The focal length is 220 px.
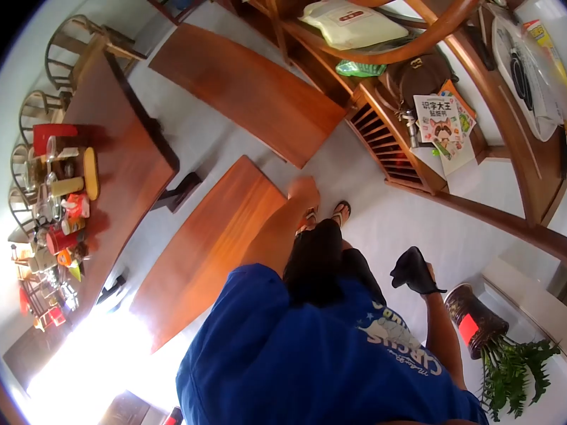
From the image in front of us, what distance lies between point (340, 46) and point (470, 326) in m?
1.808

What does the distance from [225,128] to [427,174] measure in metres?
1.142

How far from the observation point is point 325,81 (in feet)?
3.284

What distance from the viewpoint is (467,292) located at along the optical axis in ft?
3.927

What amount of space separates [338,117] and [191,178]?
1.011 metres

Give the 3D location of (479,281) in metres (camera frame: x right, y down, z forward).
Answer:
(1.726, 0.619, 1.270)

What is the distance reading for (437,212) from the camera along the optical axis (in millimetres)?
1194

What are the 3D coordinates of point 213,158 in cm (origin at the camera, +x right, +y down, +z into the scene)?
(-45.0, -34.0, 131.0)

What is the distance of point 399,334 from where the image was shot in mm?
297

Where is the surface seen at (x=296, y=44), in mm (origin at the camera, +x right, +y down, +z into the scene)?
(50, -960, 975)

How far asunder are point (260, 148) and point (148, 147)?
2.692 feet

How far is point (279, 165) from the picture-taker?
1332 millimetres

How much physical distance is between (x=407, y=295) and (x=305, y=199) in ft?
4.447

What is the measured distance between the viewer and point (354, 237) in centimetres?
132.9

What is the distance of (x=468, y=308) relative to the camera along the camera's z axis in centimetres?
108.0

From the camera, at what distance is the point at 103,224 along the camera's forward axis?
0.768 meters

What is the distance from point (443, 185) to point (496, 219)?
0.252 meters

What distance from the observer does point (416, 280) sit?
0.493 m
